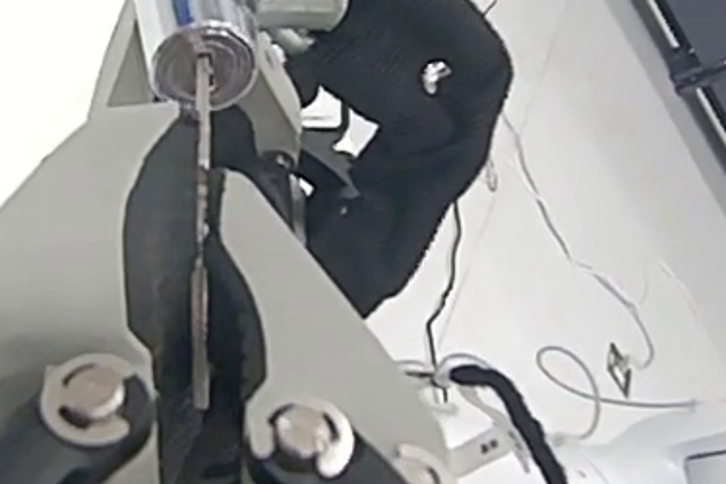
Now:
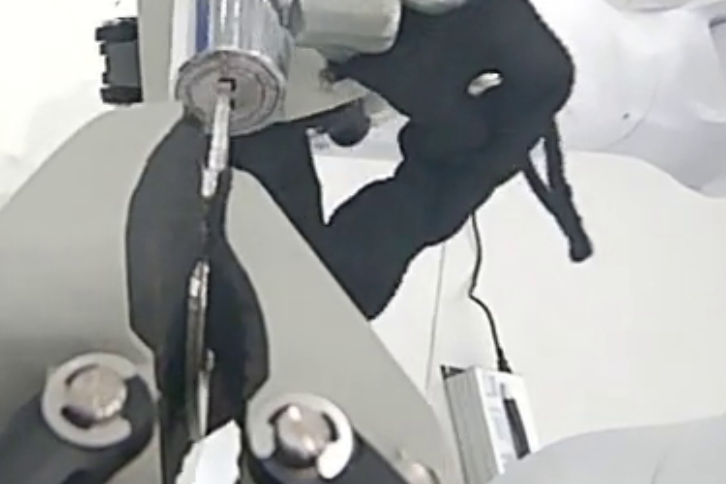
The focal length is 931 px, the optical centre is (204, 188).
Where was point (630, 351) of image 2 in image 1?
out of view
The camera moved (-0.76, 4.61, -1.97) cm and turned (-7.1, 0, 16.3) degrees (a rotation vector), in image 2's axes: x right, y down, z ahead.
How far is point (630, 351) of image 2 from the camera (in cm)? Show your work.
Match in image 1: out of view, so can't triangulate
Depth ≈ 208.9 cm
